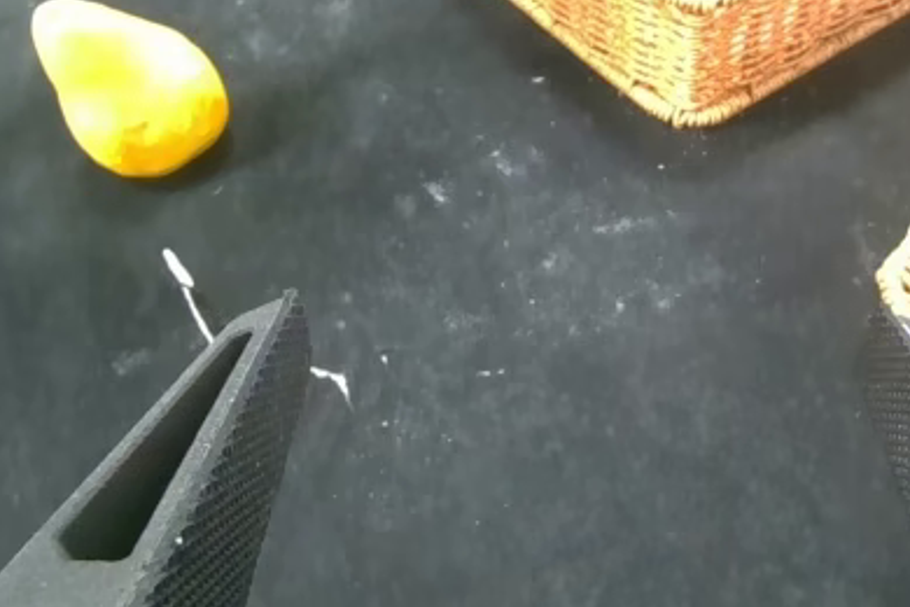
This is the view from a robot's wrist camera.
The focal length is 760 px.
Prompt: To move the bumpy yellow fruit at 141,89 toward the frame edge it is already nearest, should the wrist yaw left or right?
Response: right

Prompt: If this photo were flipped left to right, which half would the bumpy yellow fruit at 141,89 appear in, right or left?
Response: right

